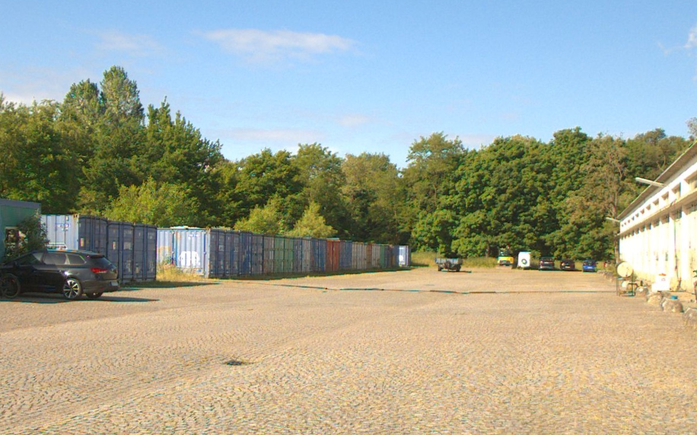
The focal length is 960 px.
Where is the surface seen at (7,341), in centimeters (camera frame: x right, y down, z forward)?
(-610, 210, 1671)

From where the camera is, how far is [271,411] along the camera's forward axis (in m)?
9.44

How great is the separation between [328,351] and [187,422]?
7304mm

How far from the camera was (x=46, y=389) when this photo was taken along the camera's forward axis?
1077 centimetres

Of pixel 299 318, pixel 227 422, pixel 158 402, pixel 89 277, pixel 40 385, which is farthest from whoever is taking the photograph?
pixel 89 277

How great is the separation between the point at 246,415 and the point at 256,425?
23.1 inches

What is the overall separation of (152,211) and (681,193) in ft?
102

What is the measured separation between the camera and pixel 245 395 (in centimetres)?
1053

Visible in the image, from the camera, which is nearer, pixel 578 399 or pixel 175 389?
pixel 578 399

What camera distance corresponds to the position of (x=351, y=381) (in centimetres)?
1186

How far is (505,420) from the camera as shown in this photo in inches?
349

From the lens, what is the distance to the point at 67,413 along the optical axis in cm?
944

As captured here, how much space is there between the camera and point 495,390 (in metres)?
11.0

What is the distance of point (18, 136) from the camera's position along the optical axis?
71.1m

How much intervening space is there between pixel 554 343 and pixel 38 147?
62.6 m

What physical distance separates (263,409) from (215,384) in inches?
81.1

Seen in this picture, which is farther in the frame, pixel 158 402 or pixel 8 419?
pixel 158 402

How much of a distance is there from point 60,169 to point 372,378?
6538 cm

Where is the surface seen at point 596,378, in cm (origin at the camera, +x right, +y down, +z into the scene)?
(304, 190, 1202)

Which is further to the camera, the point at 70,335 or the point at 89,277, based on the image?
the point at 89,277

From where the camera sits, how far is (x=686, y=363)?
13.7 metres

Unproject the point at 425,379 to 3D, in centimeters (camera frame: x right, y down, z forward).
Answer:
(95, 193, 1201)

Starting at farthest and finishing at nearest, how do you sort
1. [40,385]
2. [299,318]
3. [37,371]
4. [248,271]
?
[248,271] > [299,318] > [37,371] > [40,385]
